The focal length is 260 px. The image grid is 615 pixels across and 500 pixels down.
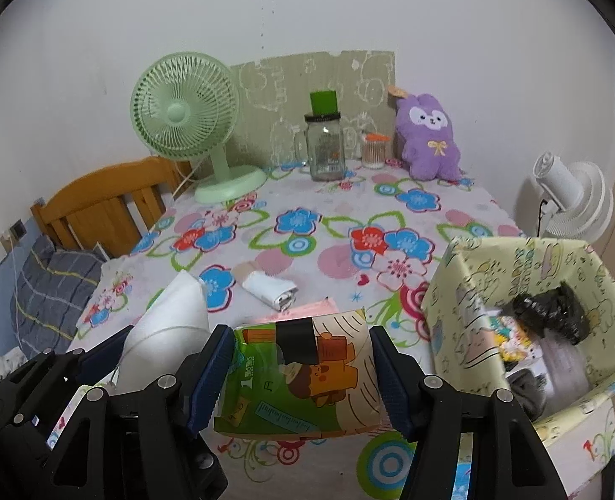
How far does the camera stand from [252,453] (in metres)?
0.156

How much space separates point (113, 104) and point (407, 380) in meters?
0.891

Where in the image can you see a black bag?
(551, 308)

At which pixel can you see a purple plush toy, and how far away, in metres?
[428, 137], 0.465 metres

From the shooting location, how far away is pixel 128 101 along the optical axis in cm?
52.1

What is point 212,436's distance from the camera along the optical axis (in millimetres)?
167

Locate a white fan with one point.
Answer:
(572,198)

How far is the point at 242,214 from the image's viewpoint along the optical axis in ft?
1.508

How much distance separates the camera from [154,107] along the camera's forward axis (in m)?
0.349

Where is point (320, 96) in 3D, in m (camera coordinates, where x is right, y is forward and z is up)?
(0.026, 0.432, 0.291)

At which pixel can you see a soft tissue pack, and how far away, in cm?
[302, 375], 9.6 cm

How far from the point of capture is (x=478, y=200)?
41.8cm

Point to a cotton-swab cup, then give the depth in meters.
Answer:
[375, 150], 0.536 meters

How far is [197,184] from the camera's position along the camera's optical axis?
25.39 inches

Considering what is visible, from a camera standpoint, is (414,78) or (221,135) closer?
(221,135)

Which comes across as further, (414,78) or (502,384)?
(414,78)

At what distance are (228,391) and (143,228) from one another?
0.889m

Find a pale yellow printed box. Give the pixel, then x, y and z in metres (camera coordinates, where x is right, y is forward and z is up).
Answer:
(462, 270), at (0.105, 0.153, -0.013)

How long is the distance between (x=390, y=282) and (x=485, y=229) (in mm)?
212

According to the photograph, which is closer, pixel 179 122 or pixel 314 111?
pixel 179 122

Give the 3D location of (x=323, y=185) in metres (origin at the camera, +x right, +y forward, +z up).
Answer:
(0.033, 0.516, 0.131)

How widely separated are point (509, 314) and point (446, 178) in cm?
37.9

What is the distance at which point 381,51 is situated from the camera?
18.02 inches
